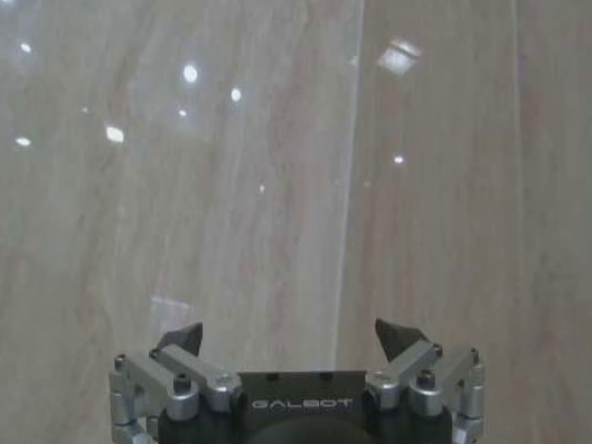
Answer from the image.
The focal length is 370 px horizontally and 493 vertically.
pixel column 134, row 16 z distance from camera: 0.450 metres
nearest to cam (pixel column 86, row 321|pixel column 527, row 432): pixel column 527, row 432
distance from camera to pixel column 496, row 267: 0.280 metres
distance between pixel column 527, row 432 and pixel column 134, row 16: 0.508 metres
